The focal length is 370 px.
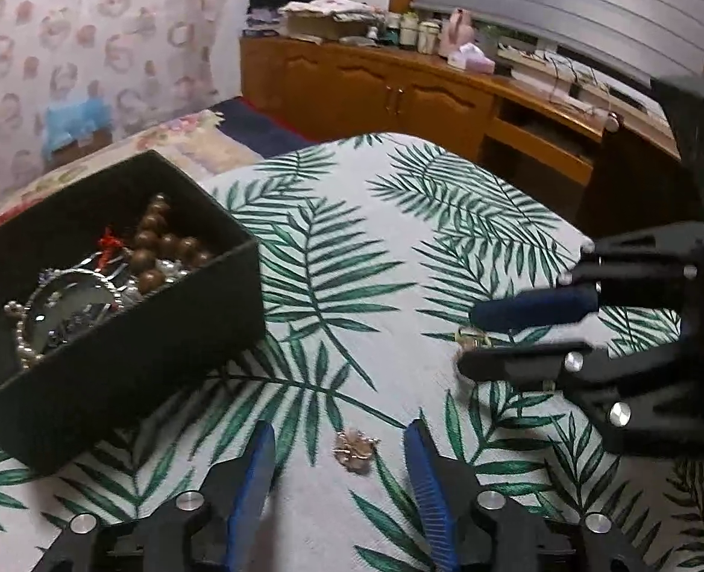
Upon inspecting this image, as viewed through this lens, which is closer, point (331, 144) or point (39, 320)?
point (39, 320)

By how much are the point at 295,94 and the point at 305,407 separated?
6.058 feet

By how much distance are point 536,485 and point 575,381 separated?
0.055m

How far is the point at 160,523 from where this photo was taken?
2.32 inches

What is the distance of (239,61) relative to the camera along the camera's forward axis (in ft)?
5.998

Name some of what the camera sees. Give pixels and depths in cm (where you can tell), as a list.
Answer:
- wooden cabinet [402, 90]: 126.4 cm
- leaf-print cloth [372, 265]: 21.4 cm
- ring [473, 339]
- black box [113, 349]: 10.4 cm

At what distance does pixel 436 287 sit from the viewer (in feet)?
0.676

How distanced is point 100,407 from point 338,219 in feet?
0.591

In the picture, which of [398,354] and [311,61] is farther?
[311,61]

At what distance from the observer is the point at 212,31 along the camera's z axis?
158.6 cm

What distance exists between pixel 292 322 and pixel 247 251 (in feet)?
0.189

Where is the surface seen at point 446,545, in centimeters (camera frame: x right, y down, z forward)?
(2.1, 5.5, 6.4)

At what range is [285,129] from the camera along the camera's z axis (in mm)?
1072

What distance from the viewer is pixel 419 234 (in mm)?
242

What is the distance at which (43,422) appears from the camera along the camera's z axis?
0.091 m

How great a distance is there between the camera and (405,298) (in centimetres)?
19.7

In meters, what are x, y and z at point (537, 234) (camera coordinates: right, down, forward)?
(0.147, -0.044, 0.268)

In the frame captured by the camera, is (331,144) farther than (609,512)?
Yes
